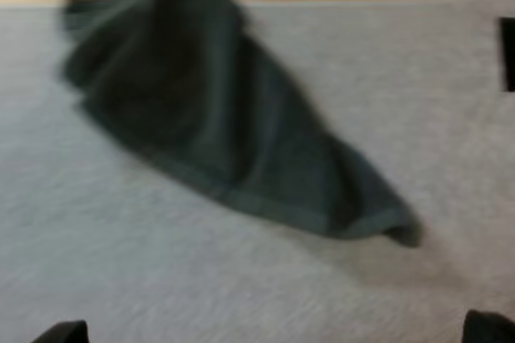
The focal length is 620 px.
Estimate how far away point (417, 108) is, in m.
0.454
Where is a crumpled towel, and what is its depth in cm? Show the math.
Position in the image: (216, 127)
Edge pixels: (175, 179), (293, 79)
Size in the image = sqrt((293 - 175)^2 + (179 - 79)^2) = 155 px
True size: about 10.8 cm
Distance from the camera = focal length * true size / size in the image = 620 * 10.8 / 155 = 43.2 cm
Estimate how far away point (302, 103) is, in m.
0.426
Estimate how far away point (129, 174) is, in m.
0.447
